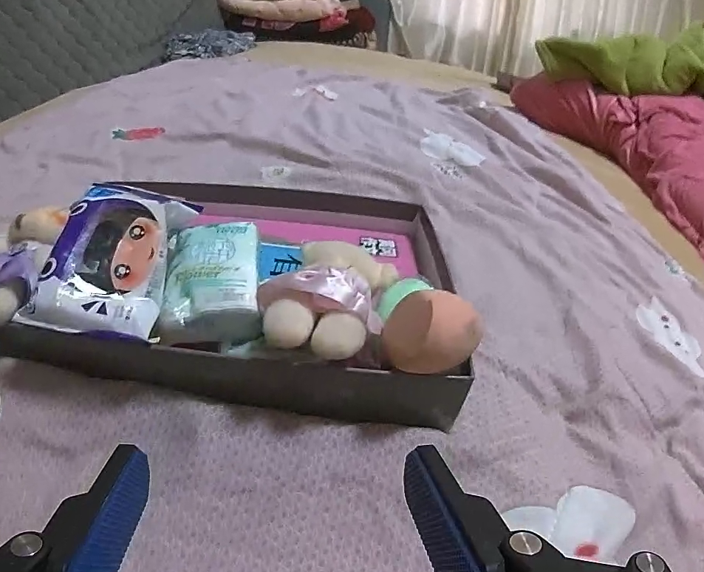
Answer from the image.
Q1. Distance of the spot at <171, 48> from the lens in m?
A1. Roughly 1.212m from the viewpoint.

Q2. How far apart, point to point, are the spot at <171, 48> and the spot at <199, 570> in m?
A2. About 1.455m apart.

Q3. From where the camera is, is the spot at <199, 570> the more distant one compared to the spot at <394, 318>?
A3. Nope.

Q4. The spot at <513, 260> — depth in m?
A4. The depth is 0.388m.

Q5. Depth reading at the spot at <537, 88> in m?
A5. I'd estimate 0.964m.

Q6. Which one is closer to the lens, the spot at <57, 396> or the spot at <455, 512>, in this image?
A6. I'd say the spot at <455, 512>.

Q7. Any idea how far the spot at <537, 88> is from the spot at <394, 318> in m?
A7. Approximately 0.997m.

